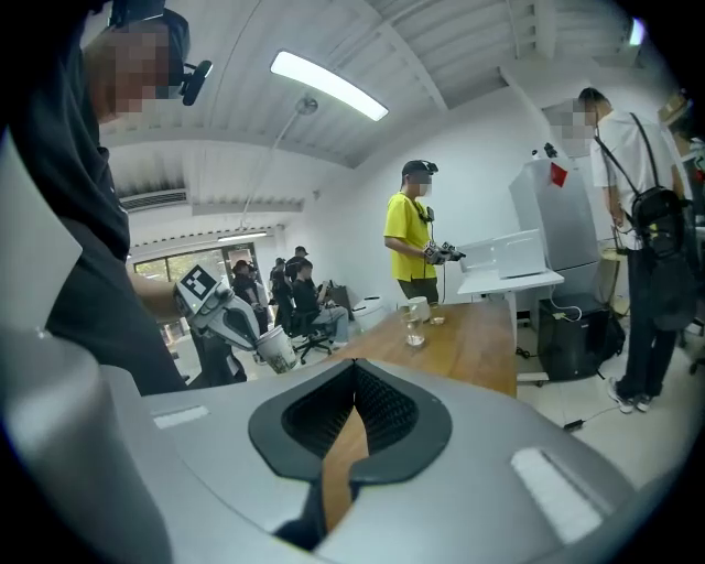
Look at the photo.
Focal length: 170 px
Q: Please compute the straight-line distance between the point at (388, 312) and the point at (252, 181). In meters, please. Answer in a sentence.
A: The straight-line distance between the point at (388, 312) and the point at (252, 181) is 3.18 m.
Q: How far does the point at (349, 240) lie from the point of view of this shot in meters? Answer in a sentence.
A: The distance from the camera to the point at (349, 240) comes out to 3.02 m.
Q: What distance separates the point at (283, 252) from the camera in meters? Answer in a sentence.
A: From the viewpoint of this photo, the point at (283, 252) is 4.88 m away.
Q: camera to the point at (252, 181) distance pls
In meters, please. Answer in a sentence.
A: The point at (252, 181) has a depth from the camera of 2.37 m.
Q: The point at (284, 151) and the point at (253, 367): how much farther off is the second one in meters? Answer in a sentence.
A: In this image, the point at (253, 367) is behind the point at (284, 151) by roughly 0.32 m.
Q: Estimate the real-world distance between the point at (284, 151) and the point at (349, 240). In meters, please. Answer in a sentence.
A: The estimated distance from the point at (349, 240) to the point at (284, 151) is 1.77 m.
